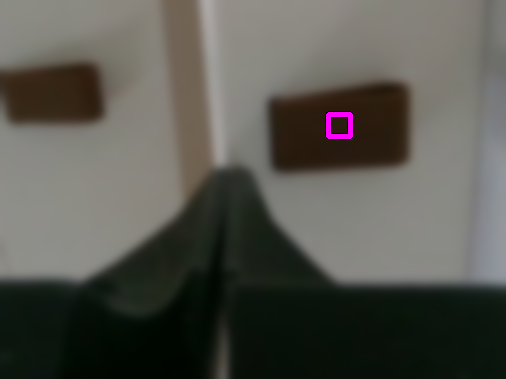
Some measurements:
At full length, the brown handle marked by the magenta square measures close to 38 millimetres.
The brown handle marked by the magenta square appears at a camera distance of 155 millimetres.
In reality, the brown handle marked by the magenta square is 22 millimetres wide.
